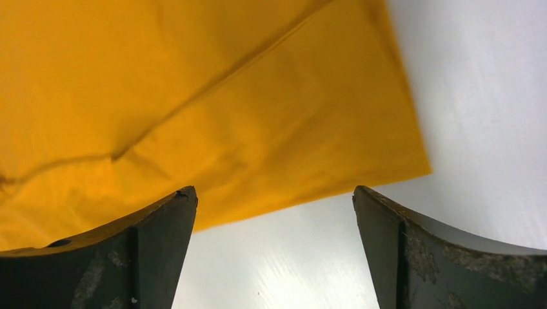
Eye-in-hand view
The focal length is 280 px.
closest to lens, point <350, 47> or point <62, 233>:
point <350, 47>
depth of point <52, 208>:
30.4 centimetres
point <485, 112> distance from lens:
16.4 centimetres
